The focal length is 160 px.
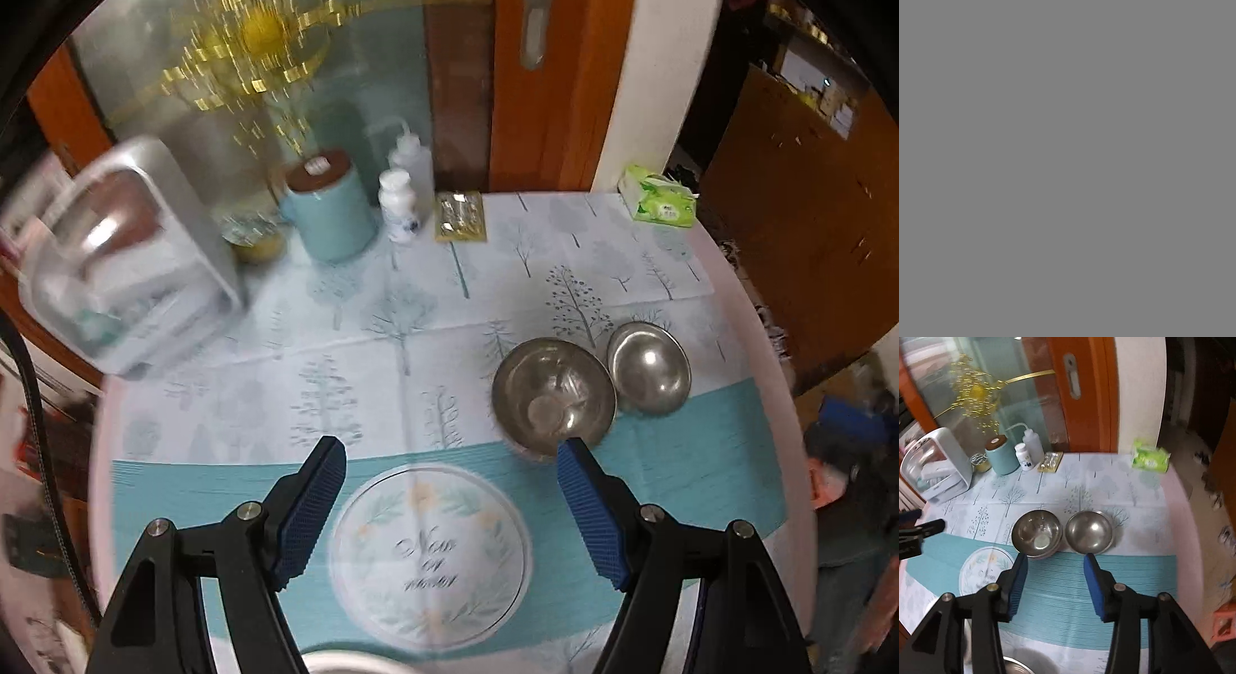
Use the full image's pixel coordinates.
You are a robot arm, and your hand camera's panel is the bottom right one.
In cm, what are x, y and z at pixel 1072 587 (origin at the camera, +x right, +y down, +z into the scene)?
(1.3, 18.4, 32.2)

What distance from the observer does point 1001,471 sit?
562mm

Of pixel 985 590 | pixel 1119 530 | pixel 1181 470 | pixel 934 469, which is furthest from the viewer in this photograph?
pixel 1181 470

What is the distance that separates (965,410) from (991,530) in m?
0.53

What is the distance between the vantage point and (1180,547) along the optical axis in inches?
13.08

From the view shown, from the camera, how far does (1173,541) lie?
0.34 m

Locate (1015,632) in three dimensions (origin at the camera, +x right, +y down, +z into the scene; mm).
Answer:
(-115, 293, 265)

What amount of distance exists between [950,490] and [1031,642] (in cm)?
61.8

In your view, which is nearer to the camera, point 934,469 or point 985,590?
point 985,590

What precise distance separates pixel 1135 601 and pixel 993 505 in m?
0.52

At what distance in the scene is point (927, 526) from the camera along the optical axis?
135 millimetres

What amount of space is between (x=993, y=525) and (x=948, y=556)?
207mm

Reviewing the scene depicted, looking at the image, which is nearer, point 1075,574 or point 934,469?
point 1075,574

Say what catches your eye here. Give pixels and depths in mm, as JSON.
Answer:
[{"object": "teal canister", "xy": [1001, 455], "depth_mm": 511}, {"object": "white dish rack", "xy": [938, 466], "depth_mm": 459}, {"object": "flat packet", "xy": [1051, 461], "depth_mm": 573}, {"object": "green tissue pack", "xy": [1149, 458], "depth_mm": 476}, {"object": "squeeze bottle", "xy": [1032, 446], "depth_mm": 534}, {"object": "white pill bottle", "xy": [1024, 456], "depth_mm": 520}]

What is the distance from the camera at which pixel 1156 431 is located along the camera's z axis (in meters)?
0.46

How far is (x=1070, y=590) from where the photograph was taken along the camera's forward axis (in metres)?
0.32

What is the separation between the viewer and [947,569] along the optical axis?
370 mm

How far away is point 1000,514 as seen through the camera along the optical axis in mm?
471
